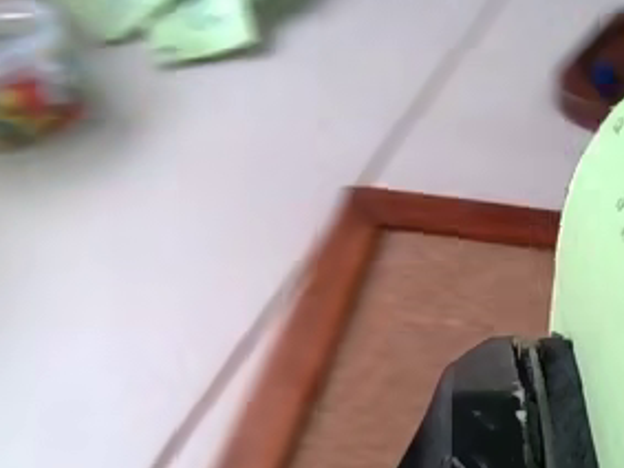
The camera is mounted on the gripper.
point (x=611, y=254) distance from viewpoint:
8.2 centimeters
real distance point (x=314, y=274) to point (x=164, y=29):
19.4 centimeters
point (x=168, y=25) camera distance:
46.2 centimeters
